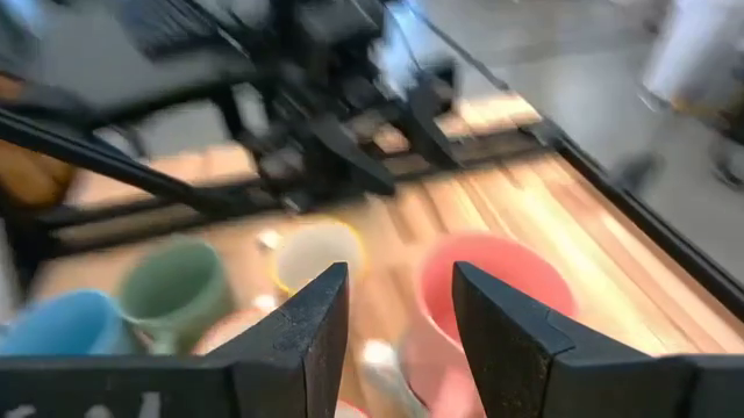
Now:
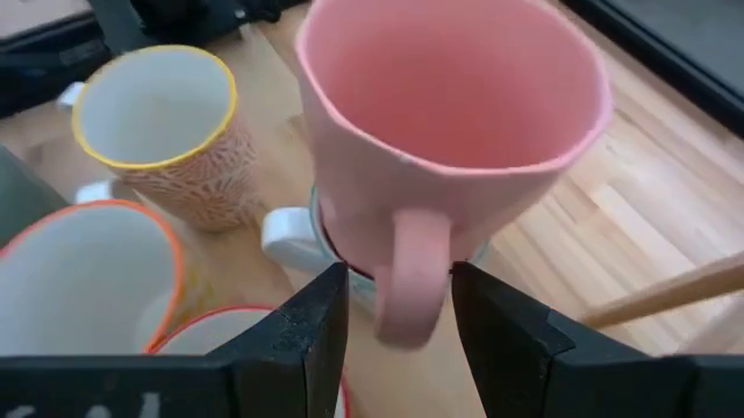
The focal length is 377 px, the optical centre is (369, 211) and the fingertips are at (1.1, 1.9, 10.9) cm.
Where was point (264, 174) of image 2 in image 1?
[363, 308]
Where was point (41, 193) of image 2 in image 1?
[230, 296]
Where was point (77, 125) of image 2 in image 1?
[271, 262]
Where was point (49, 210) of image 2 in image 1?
[231, 311]
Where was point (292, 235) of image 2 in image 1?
[379, 362]
